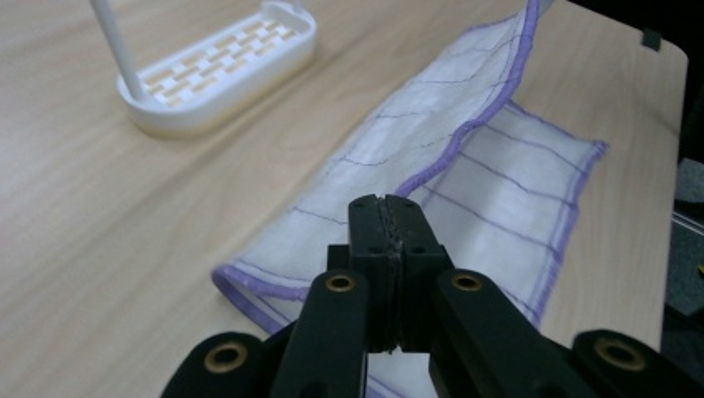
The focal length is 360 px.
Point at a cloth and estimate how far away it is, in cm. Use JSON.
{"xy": [490, 145], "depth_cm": 28.2}
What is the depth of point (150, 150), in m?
0.233
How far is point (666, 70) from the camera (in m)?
0.386
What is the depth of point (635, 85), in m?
0.362
